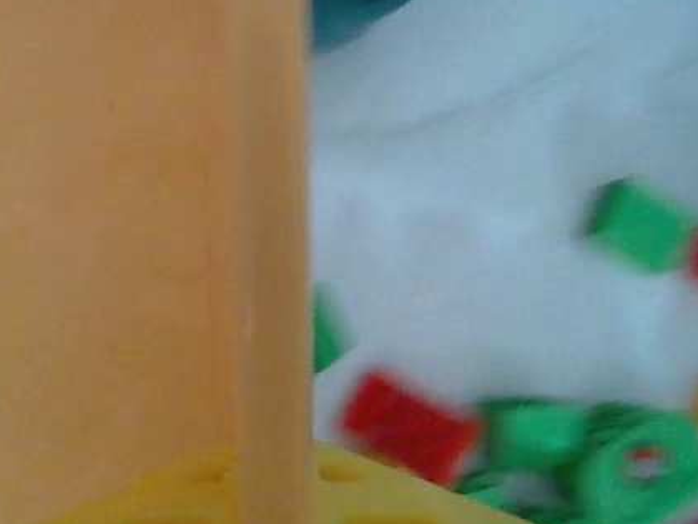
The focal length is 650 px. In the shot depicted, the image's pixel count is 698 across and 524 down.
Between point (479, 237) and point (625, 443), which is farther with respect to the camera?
point (479, 237)

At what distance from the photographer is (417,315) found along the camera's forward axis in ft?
1.001

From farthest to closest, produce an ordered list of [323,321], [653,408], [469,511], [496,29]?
[496,29] > [653,408] > [323,321] > [469,511]

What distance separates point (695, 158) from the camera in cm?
34.5

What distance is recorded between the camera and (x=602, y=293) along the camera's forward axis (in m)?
0.328

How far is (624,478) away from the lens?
0.288 meters

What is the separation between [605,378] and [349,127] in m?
0.168

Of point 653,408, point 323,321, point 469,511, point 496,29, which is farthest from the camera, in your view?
point 496,29

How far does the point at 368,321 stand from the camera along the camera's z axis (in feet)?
0.982

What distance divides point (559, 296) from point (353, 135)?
124 mm

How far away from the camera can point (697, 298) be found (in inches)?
13.39

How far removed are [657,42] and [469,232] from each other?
5.61 inches

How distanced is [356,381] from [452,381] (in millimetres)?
45

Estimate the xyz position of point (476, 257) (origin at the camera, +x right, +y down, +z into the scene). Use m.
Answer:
(0.058, -0.003, 0.314)

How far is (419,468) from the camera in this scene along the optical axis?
0.893 feet

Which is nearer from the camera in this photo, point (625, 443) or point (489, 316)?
point (625, 443)

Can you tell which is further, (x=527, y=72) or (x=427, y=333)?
(x=527, y=72)

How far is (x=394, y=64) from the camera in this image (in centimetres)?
31.2

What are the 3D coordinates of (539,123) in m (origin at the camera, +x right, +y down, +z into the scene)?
(0.092, -0.068, 0.327)

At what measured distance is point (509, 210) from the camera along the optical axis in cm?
32.0

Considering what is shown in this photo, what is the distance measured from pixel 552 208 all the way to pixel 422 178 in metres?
0.066

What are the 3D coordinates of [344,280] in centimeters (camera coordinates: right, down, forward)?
(-0.3, 0.8, 29.8)

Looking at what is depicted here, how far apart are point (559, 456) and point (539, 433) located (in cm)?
1.8
